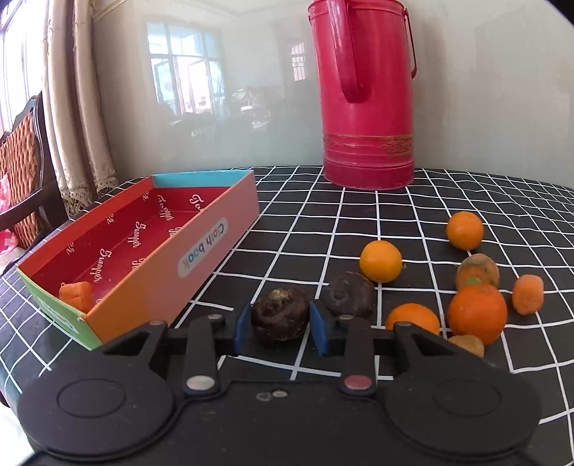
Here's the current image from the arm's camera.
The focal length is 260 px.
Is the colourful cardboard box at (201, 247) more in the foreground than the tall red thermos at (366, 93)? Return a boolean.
True
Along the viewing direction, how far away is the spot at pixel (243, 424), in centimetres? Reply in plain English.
Roughly 4.4cm from the viewpoint.
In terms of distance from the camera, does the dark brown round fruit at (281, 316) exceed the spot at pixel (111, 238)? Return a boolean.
False
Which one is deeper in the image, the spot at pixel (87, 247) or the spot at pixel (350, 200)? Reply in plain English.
That would be the spot at pixel (350, 200).
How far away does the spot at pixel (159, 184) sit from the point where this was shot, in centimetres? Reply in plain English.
Close to 34.7cm.
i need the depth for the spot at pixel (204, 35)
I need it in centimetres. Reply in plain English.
Estimated at 41.9cm.
